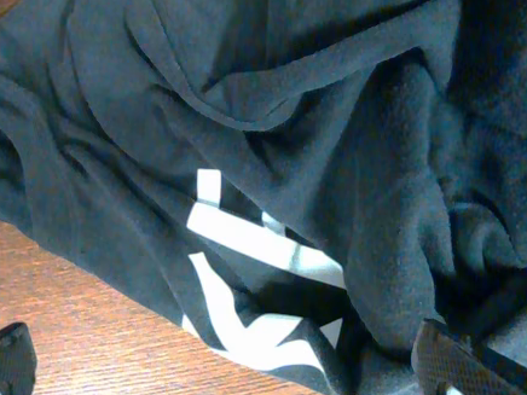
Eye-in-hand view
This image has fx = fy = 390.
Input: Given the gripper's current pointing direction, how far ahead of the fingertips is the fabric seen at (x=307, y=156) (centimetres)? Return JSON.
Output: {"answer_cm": 7.4}
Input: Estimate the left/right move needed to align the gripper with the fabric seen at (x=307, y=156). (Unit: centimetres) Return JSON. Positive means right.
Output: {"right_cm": 3.2}
